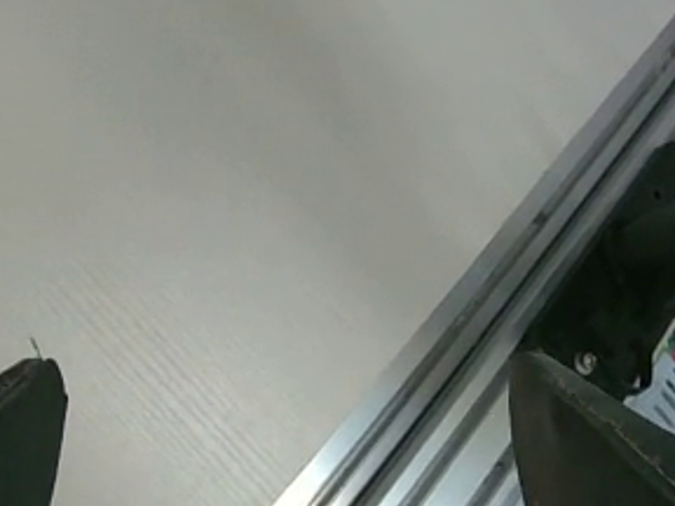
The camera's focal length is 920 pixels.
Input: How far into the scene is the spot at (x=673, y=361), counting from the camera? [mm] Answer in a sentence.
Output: The distance from the camera to the spot at (x=673, y=361) is 579 mm.
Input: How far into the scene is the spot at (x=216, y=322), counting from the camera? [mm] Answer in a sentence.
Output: The distance from the camera to the spot at (x=216, y=322) is 445 mm.
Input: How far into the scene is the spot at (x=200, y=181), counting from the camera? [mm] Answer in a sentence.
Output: The distance from the camera to the spot at (x=200, y=181) is 462 mm.
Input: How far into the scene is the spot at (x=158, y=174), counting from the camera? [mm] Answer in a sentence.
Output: The distance from the camera to the spot at (x=158, y=174) is 452 mm.
